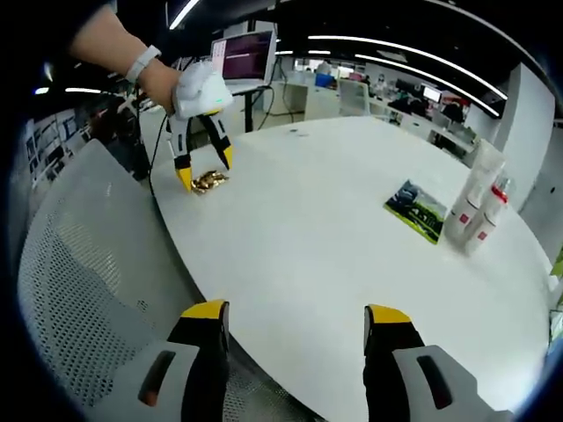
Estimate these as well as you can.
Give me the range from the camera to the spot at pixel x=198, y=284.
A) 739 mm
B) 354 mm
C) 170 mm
C
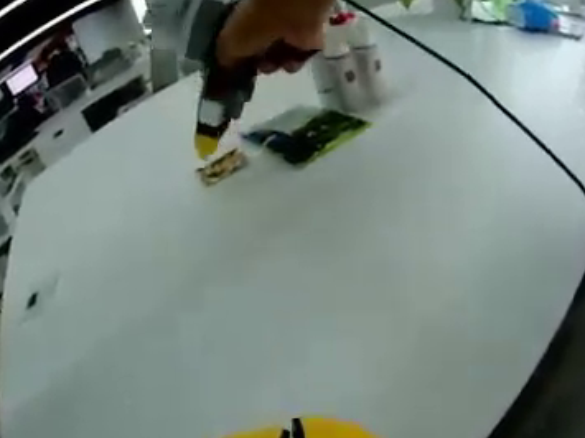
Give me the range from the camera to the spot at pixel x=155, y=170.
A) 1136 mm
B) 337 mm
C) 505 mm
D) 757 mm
C
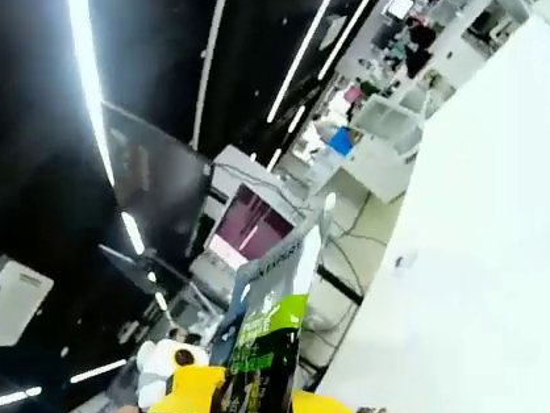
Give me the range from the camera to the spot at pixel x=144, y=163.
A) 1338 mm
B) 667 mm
B
